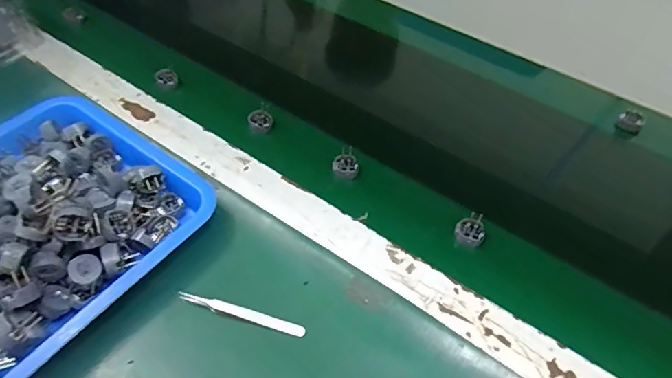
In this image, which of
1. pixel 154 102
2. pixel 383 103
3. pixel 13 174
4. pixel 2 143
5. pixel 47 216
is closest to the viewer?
pixel 47 216

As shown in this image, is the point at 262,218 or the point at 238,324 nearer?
the point at 238,324

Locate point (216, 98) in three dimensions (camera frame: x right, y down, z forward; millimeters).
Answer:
(-159, -120, 651)

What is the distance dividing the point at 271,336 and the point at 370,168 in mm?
221

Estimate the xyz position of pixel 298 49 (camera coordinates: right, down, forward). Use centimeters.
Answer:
(-10.0, -37.2, 131.1)

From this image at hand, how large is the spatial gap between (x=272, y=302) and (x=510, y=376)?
0.211 metres

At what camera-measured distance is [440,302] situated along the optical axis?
1.467 feet

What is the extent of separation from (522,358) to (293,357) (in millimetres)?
195

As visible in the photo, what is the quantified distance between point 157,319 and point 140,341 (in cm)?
2.3

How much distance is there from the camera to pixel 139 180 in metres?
0.484

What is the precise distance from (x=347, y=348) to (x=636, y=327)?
0.278 m

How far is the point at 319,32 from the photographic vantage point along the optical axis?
1303 millimetres

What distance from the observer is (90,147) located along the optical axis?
524mm

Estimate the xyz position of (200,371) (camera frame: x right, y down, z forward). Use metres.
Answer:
(-0.112, 0.152, 0.409)

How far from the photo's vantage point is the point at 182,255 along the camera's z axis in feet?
1.556

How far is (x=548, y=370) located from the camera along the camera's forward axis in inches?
16.23

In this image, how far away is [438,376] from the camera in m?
0.398

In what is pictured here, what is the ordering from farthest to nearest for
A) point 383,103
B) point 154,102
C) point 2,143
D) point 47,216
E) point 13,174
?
1. point 383,103
2. point 154,102
3. point 2,143
4. point 13,174
5. point 47,216

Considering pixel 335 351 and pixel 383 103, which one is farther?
pixel 383 103

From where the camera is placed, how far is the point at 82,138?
1.755 feet

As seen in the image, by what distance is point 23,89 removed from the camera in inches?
25.81

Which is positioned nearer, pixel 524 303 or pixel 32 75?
pixel 524 303

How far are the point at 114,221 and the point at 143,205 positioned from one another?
1.58 inches
